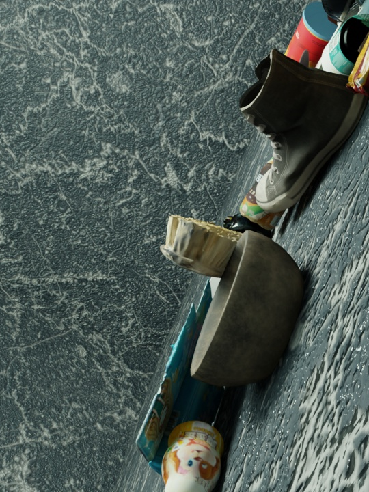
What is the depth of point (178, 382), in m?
0.749
